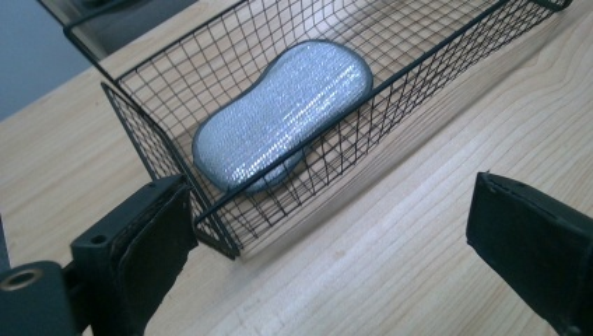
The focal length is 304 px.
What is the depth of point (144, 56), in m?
0.358
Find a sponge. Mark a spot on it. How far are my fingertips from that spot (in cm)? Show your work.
Where the fingertips would meet: pixel (324, 185), depth ~ 11.2 cm
Sponge: pixel (284, 115), depth ~ 24.9 cm
Ahead = object depth - fingertip depth = 24.9 - 11.2 = 13.7 cm
Right of the fingertips ~ -1.9 cm
Down from the fingertips ~ -4.9 cm
Total distance = sqrt(ahead**2 + right**2 + down**2) = sqrt(13.7**2 + (-1.9)**2 + (-4.9)**2) = 14.7 cm
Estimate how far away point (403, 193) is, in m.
0.222
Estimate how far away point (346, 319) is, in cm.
19.1
